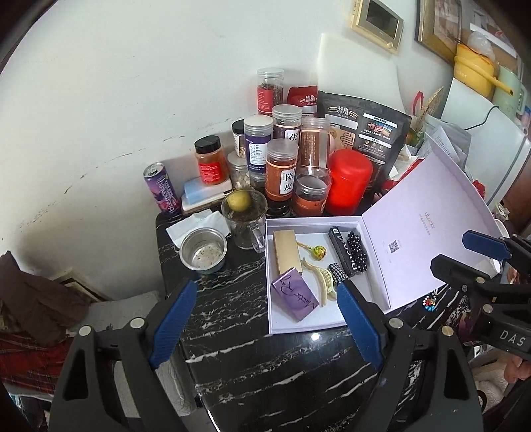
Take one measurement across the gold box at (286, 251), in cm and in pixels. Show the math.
Actual size ≈ 4.6 cm
Edge pixels: (275, 254), (298, 249)
Size in pixels = √((298 - 275)² + (254 - 249)²) = 24 px
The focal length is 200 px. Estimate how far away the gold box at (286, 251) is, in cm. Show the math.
Distance = focal length · actual size / size in pixels = 200 · 4.6 / 24 = 38.3 cm
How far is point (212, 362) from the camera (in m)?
0.30
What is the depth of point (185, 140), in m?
0.42
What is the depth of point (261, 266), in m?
0.42
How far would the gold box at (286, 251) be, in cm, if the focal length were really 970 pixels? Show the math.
Distance = focal length · actual size / size in pixels = 970 · 4.6 / 24 = 185.9 cm
